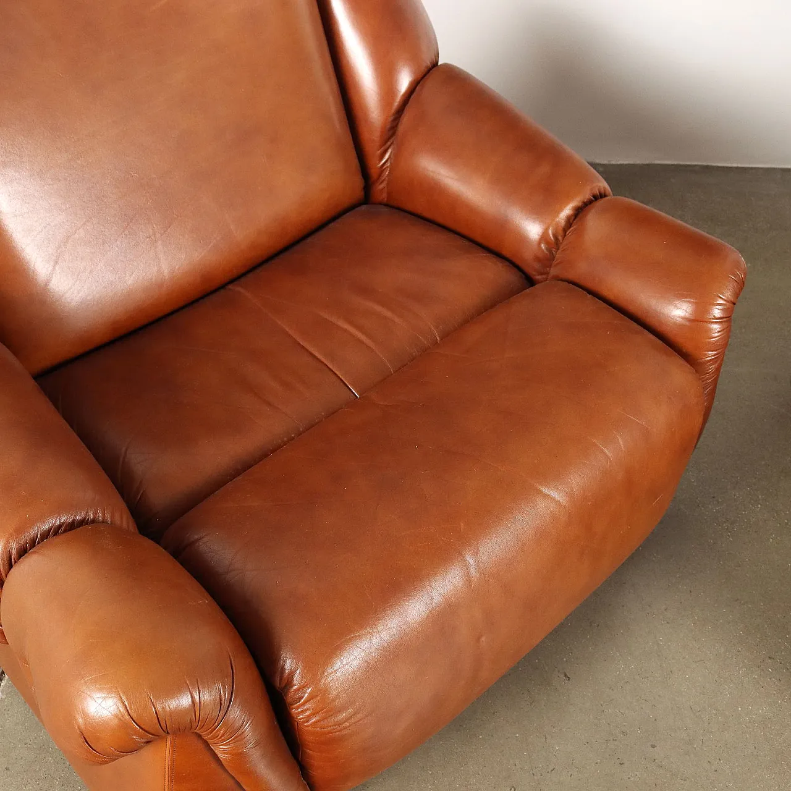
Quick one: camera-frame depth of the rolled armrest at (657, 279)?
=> 152.3 cm.
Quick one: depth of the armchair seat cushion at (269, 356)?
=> 155.0 cm.
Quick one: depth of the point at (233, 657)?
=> 123.6 cm.
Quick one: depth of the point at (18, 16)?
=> 147.3 cm.
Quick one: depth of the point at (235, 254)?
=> 163.1 cm.
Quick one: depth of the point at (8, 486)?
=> 129.6 cm.
